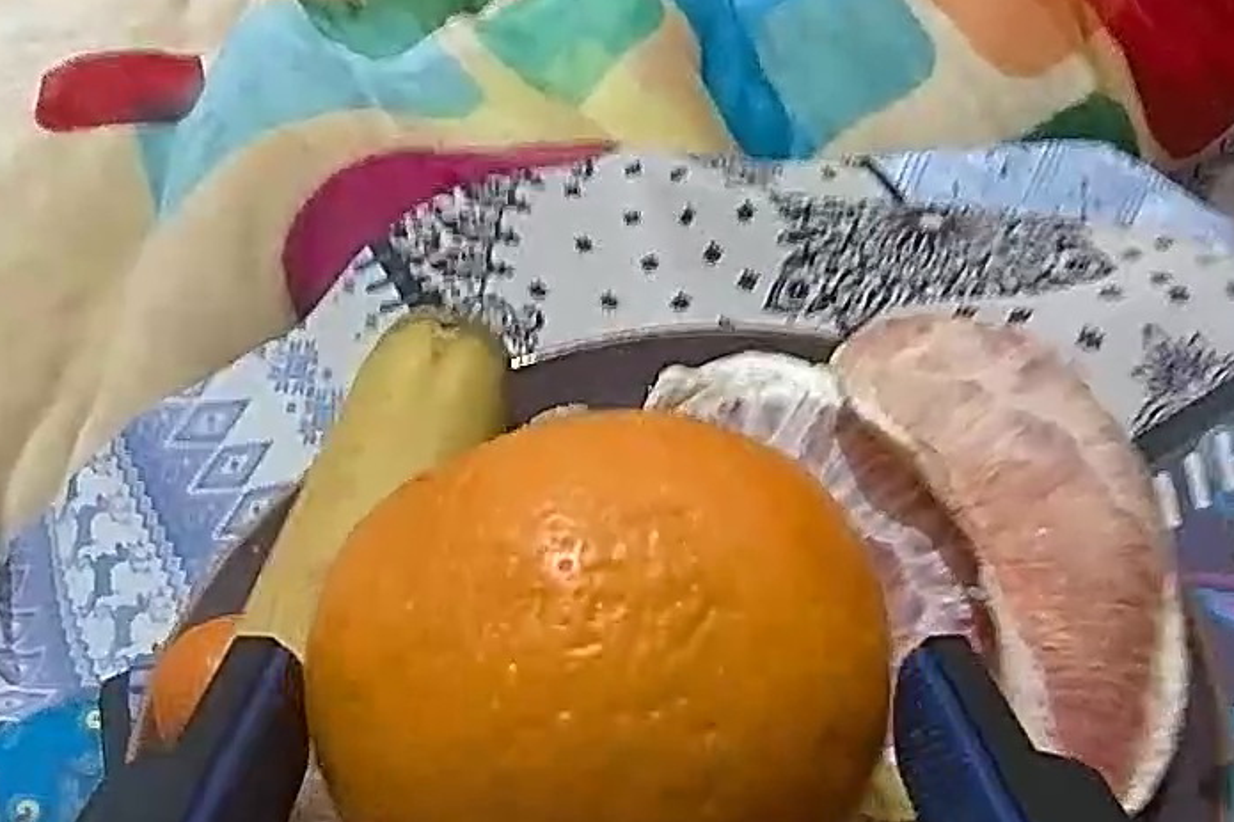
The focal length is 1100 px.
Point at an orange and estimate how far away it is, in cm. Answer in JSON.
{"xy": [597, 661], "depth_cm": 9.4}
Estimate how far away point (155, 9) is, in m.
0.565
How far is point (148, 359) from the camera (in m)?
0.352
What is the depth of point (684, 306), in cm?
33.6
